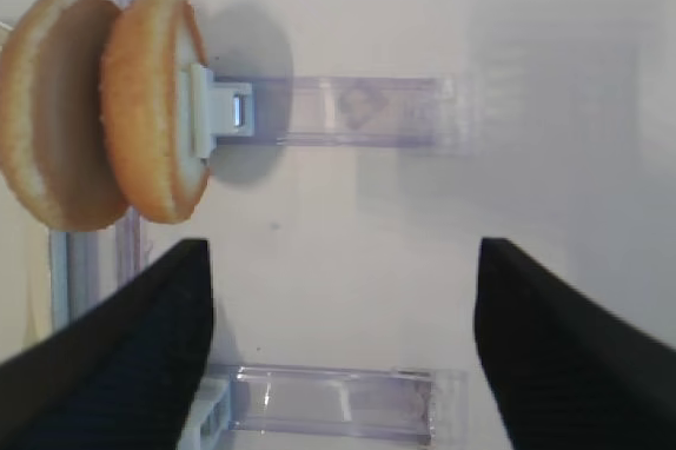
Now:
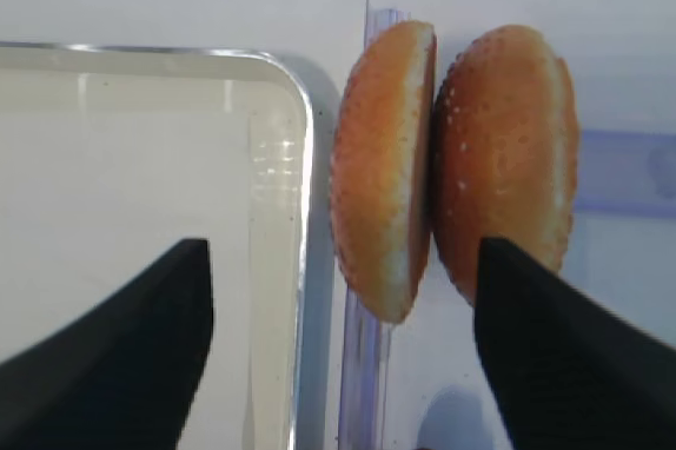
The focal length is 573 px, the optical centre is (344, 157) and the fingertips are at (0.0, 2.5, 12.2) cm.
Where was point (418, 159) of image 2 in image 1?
[44, 98]
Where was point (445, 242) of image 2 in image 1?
[110, 166]
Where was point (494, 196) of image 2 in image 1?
[114, 123]
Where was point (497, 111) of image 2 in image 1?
[115, 57]
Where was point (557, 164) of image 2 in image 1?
[155, 95]
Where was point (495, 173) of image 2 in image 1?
[112, 105]
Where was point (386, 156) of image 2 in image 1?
[6, 94]
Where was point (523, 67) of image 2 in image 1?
[136, 22]
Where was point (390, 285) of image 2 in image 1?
[30, 195]
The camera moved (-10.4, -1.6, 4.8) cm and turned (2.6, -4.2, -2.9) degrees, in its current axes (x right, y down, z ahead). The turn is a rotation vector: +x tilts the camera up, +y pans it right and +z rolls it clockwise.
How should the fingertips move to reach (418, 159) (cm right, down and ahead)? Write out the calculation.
Match in image 1: (44, 98)
Lens distortion: small
With the camera's turn undone = (44, 98) rotated by (-2.6, 4.2, 2.9) degrees = (99, 112)
Parallax in x = 99 - 418 = -319 px
Pixels from centre = 99 - 344 = -245 px
Depth = (focal length × move right - pixels from centre × move ahead) / parallax = (573 × (-10.4) - (-245) × 4.8) / (-319) = (-5959.2 - (-1176)) / (-319) = -4783.2 / (-319) = 15.0 cm
Right of the camera = (x - centre x) × depth / focal length = (418 - 344) × 15.0 / 573 = 1.9 cm
Down from the camera = (y - centre y) × depth / focal length = (159 - 157) × 15.0 / 573 = 0.1 cm
From the fingertips = (right, down, depth) - fingertips = (1.9, 0.1, 15.0) - (0.0, 2.5, 12.2) = (1.9, -2.4, 2.8) cm
If I closed now, would that point be between the fingertips? no
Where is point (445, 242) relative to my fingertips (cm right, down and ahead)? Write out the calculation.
Match in image 1: (110, 166)
Lens distortion: small
With the camera's turn undone = (110, 166) rotated by (-2.6, 4.2, 2.9) degrees = (157, 181)
Parallax in x = 157 - 445 = -288 px
Pixels from centre = 157 - 344 = -187 px
Depth = (focal length × move right - pixels from centre × move ahead) / parallax = (573 × (-10.4) - (-187) × 4.8) / (-288) = (-5959.2 - (-897.6)) / (-288) = -5061.6 / (-288) = 17.6 cm
Right of the camera = (x - centre x) × depth / focal length = (445 - 344) × 17.6 / 573 = 3.1 cm
Down from the camera = (y - centre y) × depth / focal length = (242 - 157) × 17.6 / 573 = 2.6 cm
From the fingertips = (right, down, depth) - fingertips = (3.1, 2.6, 17.6) - (0.0, 2.5, 12.2) = (3.1, 0.1, 5.4) cm
If I closed now, would that point be between the fingertips? no
